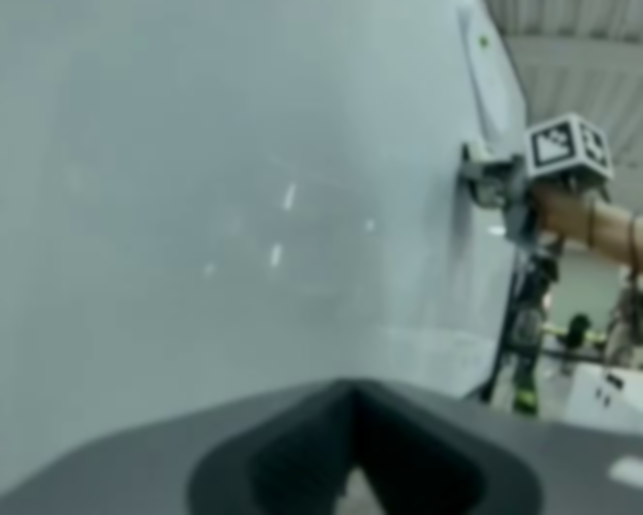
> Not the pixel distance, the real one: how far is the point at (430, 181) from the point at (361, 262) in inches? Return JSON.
{"estimate_in": 6.4}
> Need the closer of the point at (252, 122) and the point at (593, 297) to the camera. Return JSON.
{"estimate": "point at (252, 122)"}
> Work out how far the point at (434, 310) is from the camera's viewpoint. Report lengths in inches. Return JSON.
{"estimate_in": 15.9}
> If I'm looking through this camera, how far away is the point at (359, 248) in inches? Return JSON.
{"estimate_in": 10.9}
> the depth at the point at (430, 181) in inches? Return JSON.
{"estimate_in": 13.8}
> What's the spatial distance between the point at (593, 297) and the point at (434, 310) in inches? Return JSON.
{"estimate_in": 243.4}
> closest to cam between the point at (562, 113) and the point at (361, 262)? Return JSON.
{"estimate": "point at (361, 262)"}
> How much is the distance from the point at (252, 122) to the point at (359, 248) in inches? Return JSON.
{"estimate_in": 5.8}
